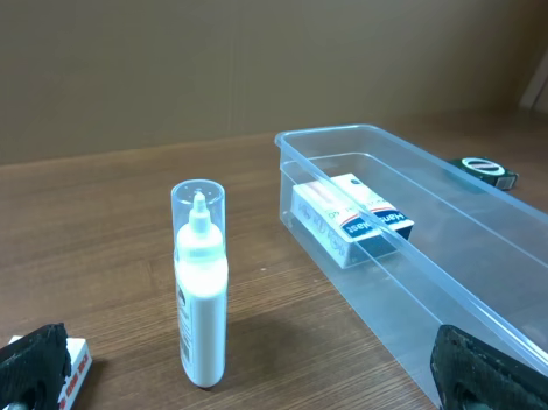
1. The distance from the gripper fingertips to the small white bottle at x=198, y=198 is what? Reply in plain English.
From the fingertips, the distance to the small white bottle comes to 11.7cm.
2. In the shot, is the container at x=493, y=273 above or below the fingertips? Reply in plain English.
The container at x=493, y=273 appears above the fingertips in the shot.
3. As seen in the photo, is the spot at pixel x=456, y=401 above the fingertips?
No.
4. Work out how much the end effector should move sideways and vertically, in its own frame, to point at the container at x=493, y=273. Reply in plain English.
The in-plane displacement from the gripper axis to the container at x=493, y=273 amounts to 21.4cm to the right and 12.4cm down.
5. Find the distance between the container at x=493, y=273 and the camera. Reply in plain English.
Relative to the camera, the container at x=493, y=273 sits at a depth of 33.2cm.
